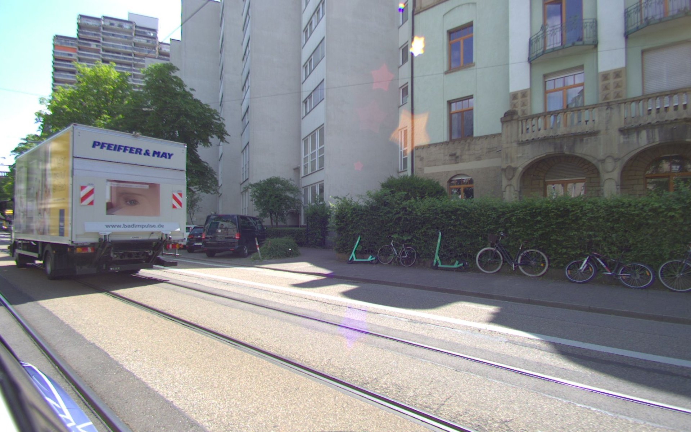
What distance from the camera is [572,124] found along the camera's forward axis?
1436 cm

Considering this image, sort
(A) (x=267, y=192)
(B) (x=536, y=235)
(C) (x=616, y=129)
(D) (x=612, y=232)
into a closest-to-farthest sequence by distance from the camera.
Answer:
(D) (x=612, y=232), (B) (x=536, y=235), (C) (x=616, y=129), (A) (x=267, y=192)

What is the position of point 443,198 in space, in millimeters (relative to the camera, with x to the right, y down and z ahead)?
(3472, -543, 12012)

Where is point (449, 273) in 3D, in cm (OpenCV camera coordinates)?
(313, 162, 1027)

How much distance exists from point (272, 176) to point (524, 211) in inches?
877

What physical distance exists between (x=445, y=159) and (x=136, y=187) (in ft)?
45.5

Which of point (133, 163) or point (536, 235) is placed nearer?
point (133, 163)

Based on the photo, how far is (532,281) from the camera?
8.88 meters

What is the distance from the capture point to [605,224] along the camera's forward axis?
27.9 feet

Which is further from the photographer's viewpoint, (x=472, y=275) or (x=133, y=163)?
(x=472, y=275)

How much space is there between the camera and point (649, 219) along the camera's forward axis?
7.97m

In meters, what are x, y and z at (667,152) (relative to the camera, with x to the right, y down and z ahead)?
(10.90, -2.01, 11.95)

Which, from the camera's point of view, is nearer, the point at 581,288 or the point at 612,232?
the point at 581,288

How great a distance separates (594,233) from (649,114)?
5284mm

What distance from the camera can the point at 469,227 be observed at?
1074cm

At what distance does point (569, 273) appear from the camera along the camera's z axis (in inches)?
343

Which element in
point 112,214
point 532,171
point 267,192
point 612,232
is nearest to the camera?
point 112,214

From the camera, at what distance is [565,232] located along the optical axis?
29.8ft

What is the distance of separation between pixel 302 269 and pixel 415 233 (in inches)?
156

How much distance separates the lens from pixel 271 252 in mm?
15738

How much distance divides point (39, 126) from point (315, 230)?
27502 mm

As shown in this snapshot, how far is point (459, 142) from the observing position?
17118 mm

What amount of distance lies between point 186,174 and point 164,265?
2.17m
